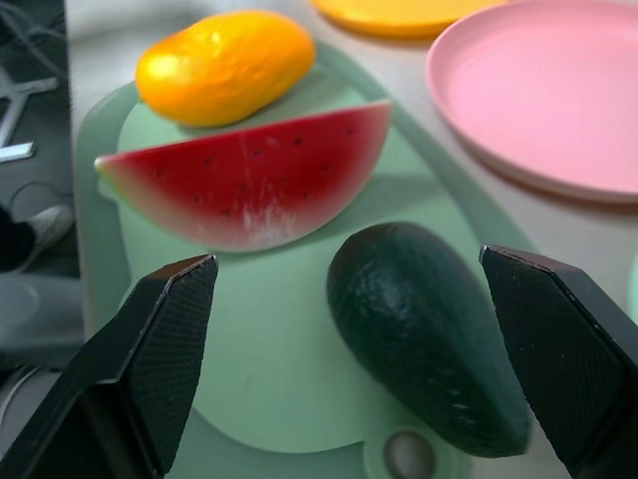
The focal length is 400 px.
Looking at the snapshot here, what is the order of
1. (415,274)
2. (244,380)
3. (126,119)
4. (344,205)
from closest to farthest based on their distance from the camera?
(415,274)
(244,380)
(344,205)
(126,119)

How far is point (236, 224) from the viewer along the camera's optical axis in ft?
0.640

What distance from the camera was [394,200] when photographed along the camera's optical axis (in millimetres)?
210

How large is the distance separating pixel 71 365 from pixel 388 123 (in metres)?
0.173

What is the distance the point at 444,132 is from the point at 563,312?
0.604 ft

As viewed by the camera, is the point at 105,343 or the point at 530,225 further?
the point at 530,225

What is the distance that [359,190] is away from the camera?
0.210 metres

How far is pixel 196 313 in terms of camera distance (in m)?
0.084

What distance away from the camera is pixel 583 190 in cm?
18.4

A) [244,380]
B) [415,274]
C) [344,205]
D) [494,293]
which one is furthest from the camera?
[344,205]

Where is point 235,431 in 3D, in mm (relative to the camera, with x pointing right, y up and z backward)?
(-30, -74, -149)

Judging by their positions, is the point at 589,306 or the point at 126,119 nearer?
the point at 589,306

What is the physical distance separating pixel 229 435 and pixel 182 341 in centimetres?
9.2

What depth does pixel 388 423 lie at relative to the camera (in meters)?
0.145

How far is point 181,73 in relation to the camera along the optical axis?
0.736 feet

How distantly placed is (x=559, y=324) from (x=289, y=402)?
4.32 inches

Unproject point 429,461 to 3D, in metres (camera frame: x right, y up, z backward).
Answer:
(0.040, -0.077, -0.134)

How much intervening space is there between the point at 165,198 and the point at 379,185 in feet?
0.364

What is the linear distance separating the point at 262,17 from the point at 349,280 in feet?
0.608

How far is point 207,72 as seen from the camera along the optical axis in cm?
22.4

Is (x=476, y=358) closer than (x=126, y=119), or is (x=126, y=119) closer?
(x=476, y=358)

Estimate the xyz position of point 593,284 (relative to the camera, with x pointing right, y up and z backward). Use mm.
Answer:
(51, -8, -71)

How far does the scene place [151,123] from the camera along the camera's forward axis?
0.860ft
